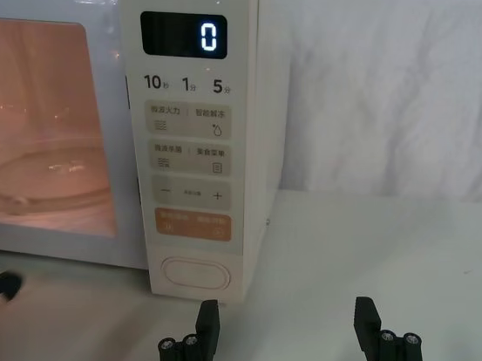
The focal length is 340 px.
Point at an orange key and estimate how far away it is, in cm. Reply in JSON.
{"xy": [192, 223], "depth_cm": 25.8}
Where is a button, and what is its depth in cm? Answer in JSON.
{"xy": [193, 273], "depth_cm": 27.9}
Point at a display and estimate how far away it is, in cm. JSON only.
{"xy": [185, 34], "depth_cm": 20.3}
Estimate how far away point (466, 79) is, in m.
0.53
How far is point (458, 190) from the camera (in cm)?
59.5
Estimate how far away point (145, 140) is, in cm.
23.5
